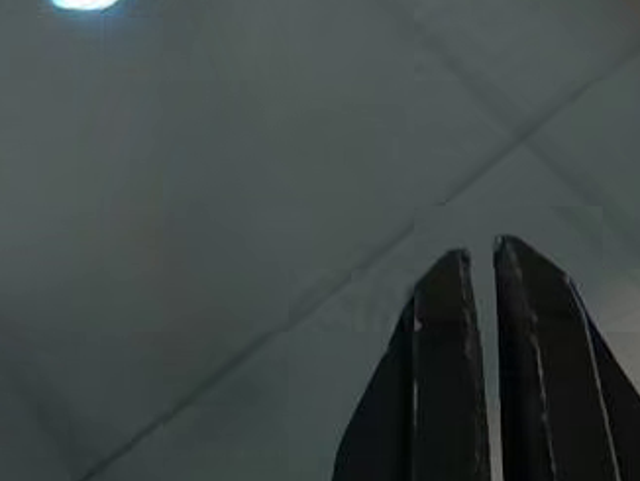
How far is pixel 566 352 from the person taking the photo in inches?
3.22

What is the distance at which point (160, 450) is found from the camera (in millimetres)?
830

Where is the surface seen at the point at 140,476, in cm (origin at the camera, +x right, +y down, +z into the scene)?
(-17.5, 23.1, 83.1)

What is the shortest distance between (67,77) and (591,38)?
1.964 ft

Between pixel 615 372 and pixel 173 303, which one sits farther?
pixel 173 303

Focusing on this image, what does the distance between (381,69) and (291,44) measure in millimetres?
109

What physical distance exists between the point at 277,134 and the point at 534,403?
80.6 centimetres

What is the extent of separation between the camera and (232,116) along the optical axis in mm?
881

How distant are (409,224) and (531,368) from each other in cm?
75.1

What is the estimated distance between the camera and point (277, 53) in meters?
0.900

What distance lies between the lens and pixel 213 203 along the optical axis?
2.814 ft

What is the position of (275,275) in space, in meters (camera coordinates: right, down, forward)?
(-0.045, 0.035, 0.833)

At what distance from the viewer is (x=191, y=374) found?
831 millimetres

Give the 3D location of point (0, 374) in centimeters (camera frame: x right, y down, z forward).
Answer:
(-31.9, 13.2, 85.6)

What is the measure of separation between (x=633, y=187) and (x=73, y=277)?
1.955 ft

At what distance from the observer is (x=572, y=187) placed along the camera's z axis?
824mm

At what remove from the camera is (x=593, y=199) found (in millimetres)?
818

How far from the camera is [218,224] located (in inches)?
33.55

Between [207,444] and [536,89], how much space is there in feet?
1.684

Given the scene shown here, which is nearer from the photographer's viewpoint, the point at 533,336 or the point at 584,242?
the point at 533,336
